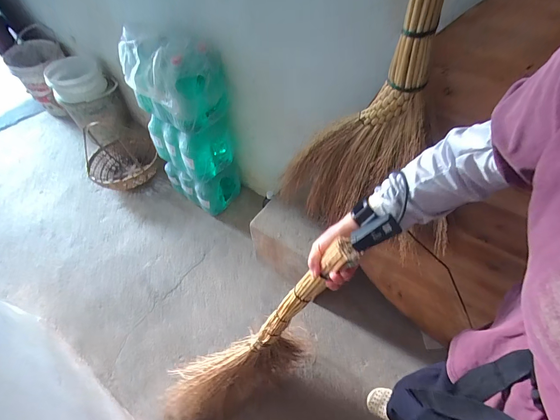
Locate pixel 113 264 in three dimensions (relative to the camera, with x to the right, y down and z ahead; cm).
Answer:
(-76.0, 24.8, 133.3)

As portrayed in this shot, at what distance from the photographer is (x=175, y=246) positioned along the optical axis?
4.481 ft

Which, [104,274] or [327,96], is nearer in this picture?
[327,96]

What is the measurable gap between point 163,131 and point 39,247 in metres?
0.831

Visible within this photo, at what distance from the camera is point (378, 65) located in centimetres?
93.8

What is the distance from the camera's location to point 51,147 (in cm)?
173.7

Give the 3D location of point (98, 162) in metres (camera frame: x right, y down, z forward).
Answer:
(-0.963, -0.253, 1.548)

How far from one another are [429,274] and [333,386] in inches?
20.75

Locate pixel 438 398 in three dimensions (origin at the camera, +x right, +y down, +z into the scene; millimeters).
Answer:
(194, 232, 359)

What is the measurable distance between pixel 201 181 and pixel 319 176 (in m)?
0.639

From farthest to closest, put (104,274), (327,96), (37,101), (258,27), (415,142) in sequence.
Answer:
(37,101), (104,274), (327,96), (258,27), (415,142)

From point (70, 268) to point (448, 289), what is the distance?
1.512 metres

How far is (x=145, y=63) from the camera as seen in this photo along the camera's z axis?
985mm

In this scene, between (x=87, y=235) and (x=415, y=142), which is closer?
(x=415, y=142)

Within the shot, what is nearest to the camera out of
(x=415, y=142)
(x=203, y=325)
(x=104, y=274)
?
(x=415, y=142)

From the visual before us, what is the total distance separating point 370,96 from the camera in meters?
1.095

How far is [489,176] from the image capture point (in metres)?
0.340

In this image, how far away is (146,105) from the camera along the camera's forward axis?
1.135 meters

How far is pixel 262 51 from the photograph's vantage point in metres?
0.797

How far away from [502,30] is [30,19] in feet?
7.949

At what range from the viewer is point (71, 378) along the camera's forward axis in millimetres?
889

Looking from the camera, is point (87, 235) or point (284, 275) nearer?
point (284, 275)

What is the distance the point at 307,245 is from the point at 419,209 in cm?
66.4
